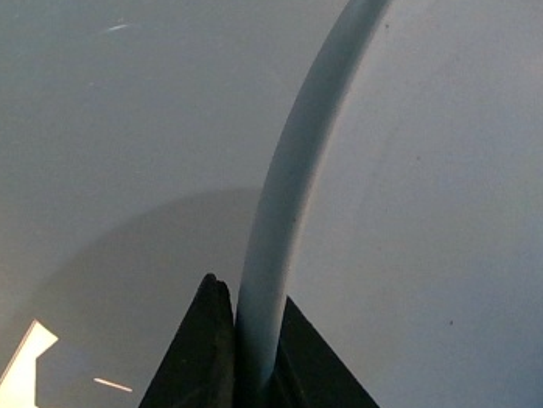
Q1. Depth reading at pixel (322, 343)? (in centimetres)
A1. Maybe 8.5 cm.

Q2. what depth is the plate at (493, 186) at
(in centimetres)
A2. I'd estimate 16.1 cm.

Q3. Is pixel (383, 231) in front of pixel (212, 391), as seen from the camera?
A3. No

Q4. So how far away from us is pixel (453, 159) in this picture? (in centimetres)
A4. The depth is 14.9 cm.

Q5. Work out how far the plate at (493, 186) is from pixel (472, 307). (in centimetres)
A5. Roughly 3.0 cm.

